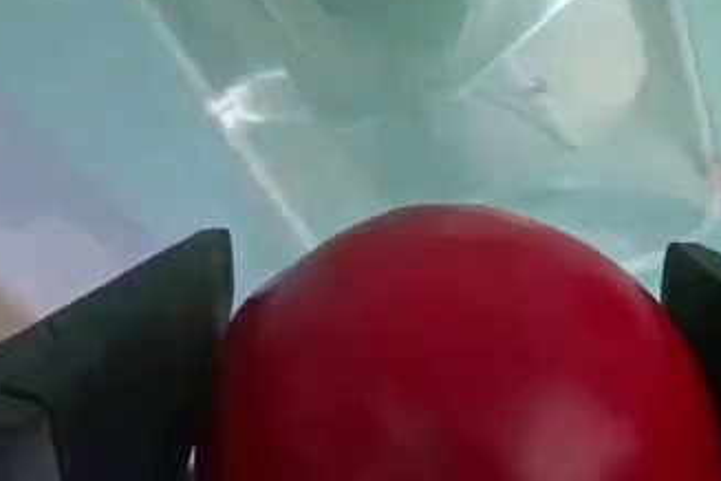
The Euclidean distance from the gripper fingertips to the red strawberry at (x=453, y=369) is 4 cm.
